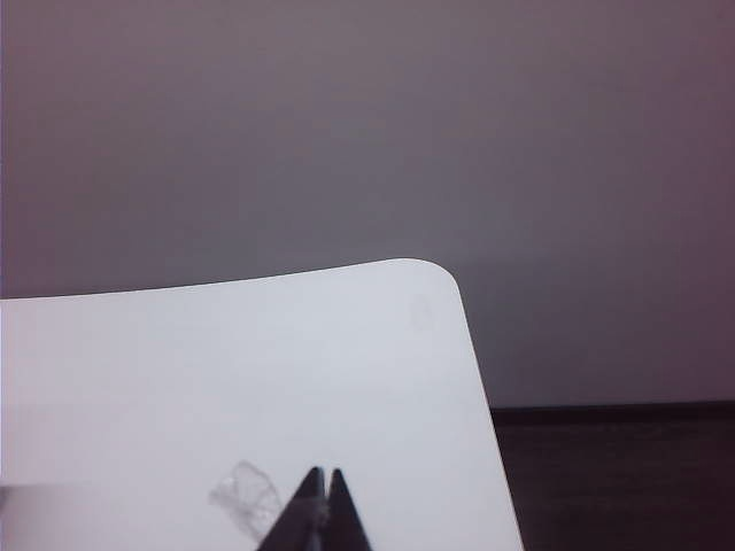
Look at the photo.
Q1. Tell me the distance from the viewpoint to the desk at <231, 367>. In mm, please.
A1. Roughly 395 millimeters.

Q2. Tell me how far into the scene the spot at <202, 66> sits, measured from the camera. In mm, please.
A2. Roughly 652 millimeters.

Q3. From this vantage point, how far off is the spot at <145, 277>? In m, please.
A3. Roughly 0.870 meters.

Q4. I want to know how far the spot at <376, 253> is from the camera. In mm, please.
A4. Roughly 850 millimeters.

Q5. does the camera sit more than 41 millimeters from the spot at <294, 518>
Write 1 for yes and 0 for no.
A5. 1

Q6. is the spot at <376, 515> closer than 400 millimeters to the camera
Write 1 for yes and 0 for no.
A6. 1

